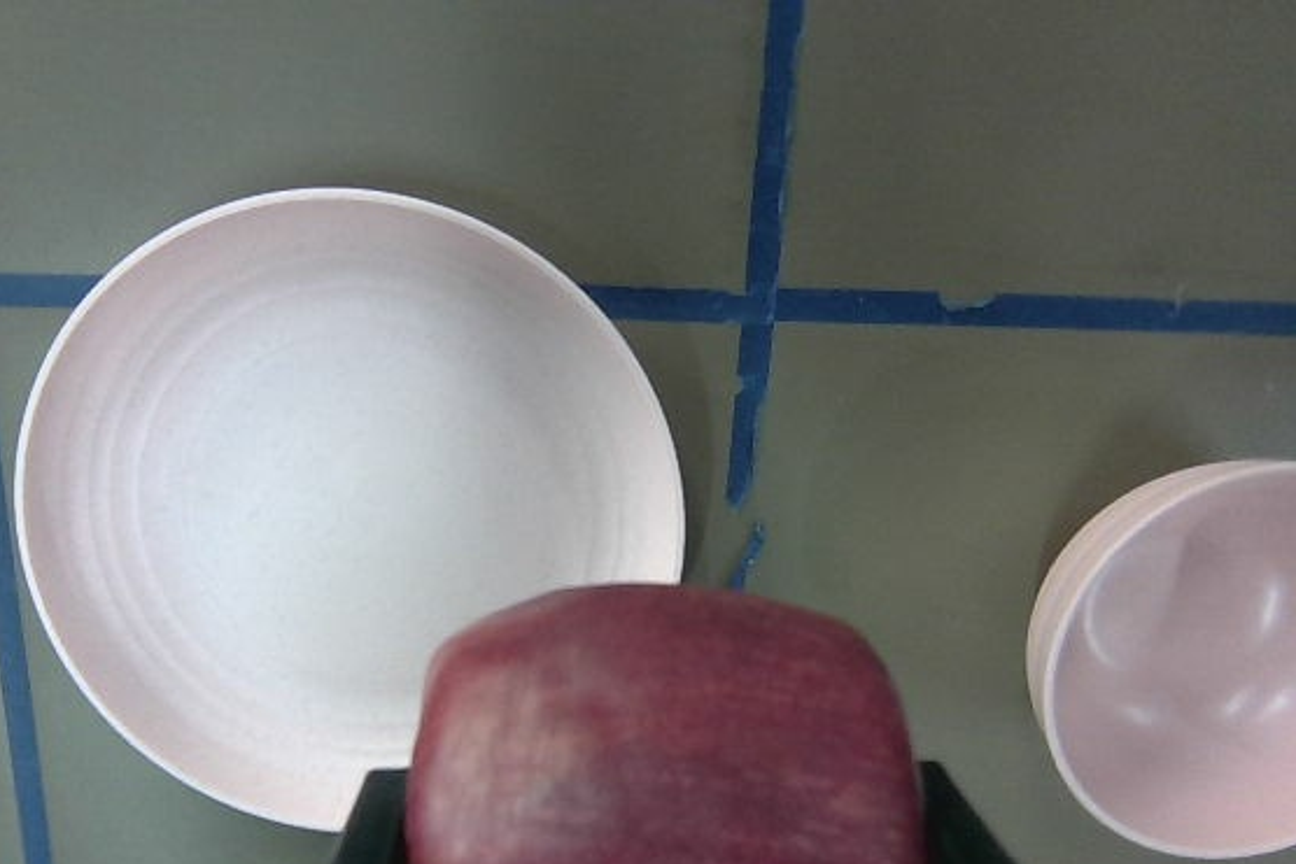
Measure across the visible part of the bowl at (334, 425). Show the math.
Physical size ≈ 19.2 cm
Edge pixels: (66, 665), (576, 289)
Size in the image = √((576 − 66)² + (665 − 289)²) = 634 px
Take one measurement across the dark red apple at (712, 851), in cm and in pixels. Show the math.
Physical size ≈ 6.1 cm
Edge pixels: (409, 851), (921, 851)
Size in the image = 921 − 409 = 512 px
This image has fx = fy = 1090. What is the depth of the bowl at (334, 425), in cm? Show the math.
Distance from the camera = focal length × physical size / size in the image = 1090 × 19.2 / 634 = 33.0 cm
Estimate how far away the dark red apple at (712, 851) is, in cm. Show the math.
Distance from the camera = focal length × physical size / size in the image = 1090 × 6.1 / 512 = 13.0 cm
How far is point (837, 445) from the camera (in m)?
0.342
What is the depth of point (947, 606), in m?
0.361
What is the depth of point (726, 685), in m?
0.131
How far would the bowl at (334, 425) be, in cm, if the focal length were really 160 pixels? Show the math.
Distance from the camera = focal length × physical size / size in the image = 160 × 19.2 / 634 = 4.8 cm
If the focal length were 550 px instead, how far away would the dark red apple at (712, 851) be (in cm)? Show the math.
Distance from the camera = focal length × physical size / size in the image = 550 × 6.1 / 512 = 6.6 cm
